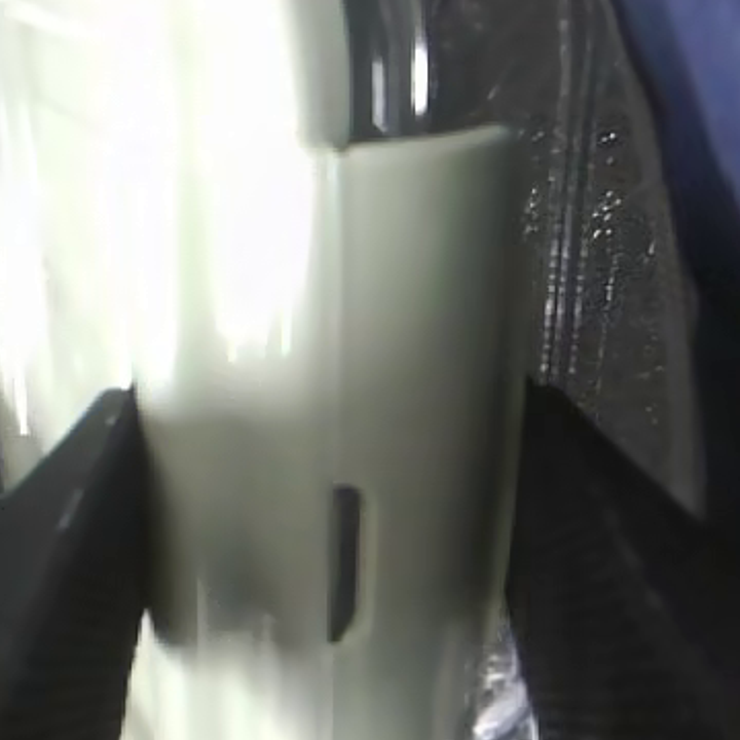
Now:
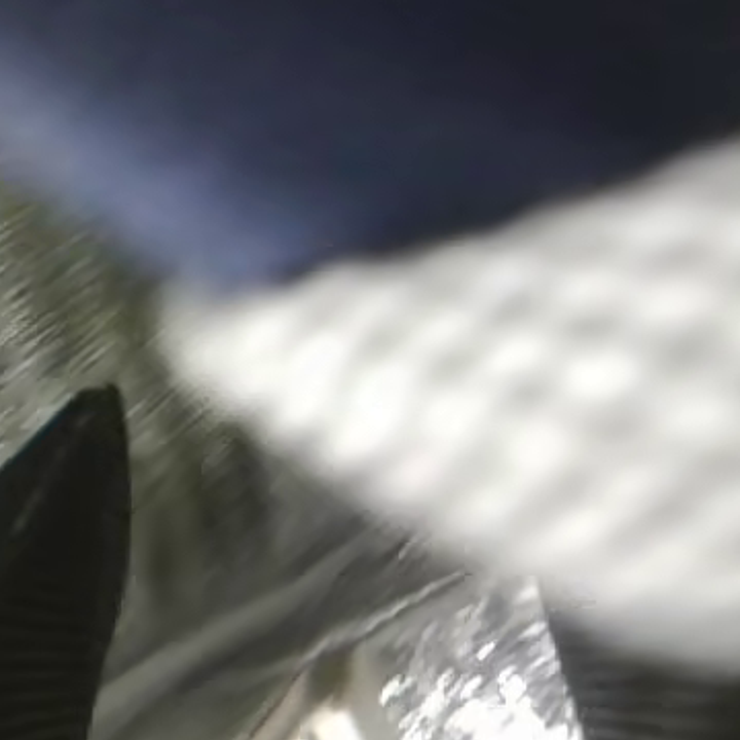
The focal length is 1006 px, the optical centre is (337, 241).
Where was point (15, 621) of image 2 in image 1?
on the gripper
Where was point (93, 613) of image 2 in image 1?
on the gripper
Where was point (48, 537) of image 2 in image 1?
on the gripper
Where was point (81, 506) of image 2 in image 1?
on the gripper
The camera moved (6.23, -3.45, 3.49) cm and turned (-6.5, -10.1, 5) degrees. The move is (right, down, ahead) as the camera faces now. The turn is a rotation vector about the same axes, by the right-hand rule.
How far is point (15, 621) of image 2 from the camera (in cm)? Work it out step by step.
In image 1: it moves with the camera, so can't triangulate
Depth by eye ~ 8.1 cm
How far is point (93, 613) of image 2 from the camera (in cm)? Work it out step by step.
In image 1: it moves with the camera, so can't triangulate
Depth by eye ~ 10.3 cm
